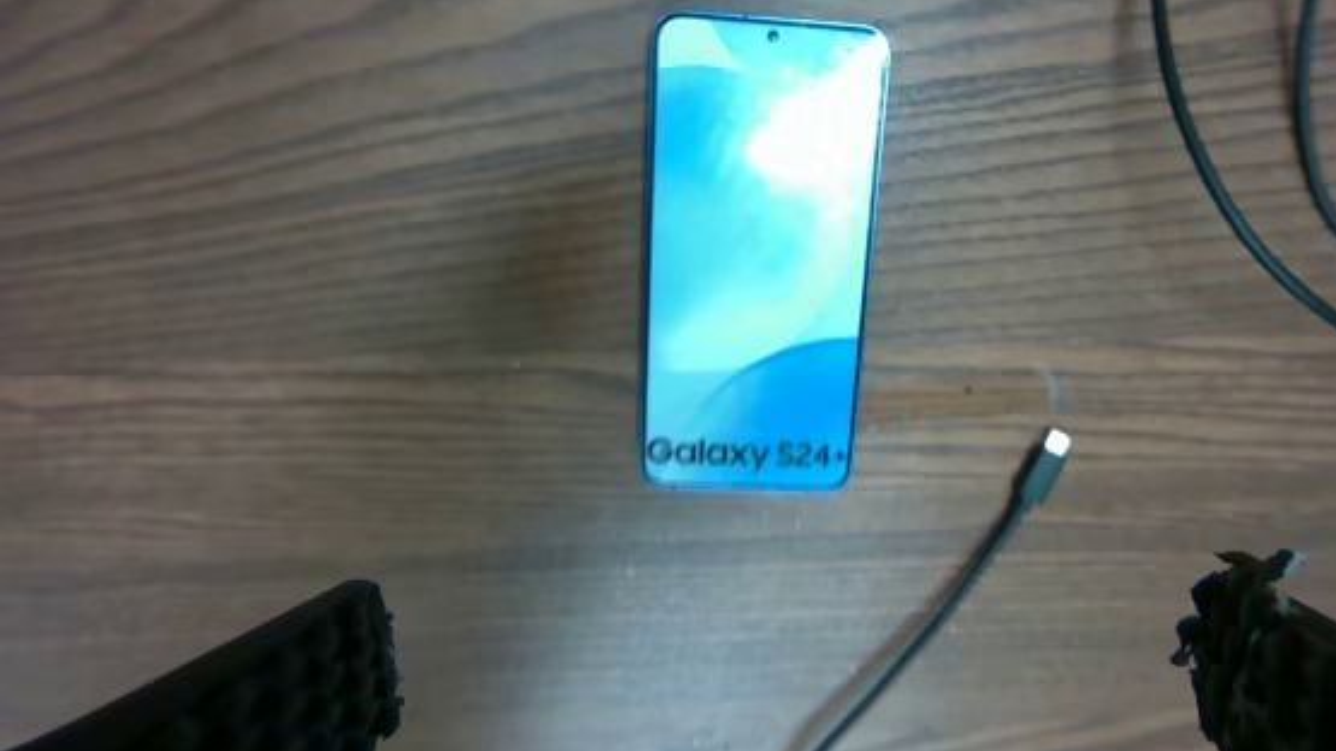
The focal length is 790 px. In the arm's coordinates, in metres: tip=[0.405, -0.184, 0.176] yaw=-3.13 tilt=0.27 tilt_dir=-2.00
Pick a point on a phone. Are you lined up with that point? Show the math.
Phone: at (766, 83)
Going straight down, the gripper lands at: (710, 338)
Error right in the picture ~ 0.018 m
Error up in the picture ~ 0.083 m
Picture right, in the arm's axes = (cos(yaw), sin(yaw)) = (cos(-3.13), sin(-3.13)) = (-1.000, -0.012)
Picture up, in the arm's axes = (-sin(yaw), cos(yaw)) = (0.012, -1.000)
Move = error right * picture right + error up * picture up = 0.018 * (-1.000, -0.012) + 0.083 * (0.012, -1.000) = (-0.017, -0.083) m
Goal = tip + move = (0.405, -0.184) + (-0.017, -0.083) = (0.388, -0.267) m
Length of the move = sqrt((-0.017)**2 + (-0.083)**2) = 0.085 m
Lined up (within 0.02 m)? 0.085 >= 0.02, so no
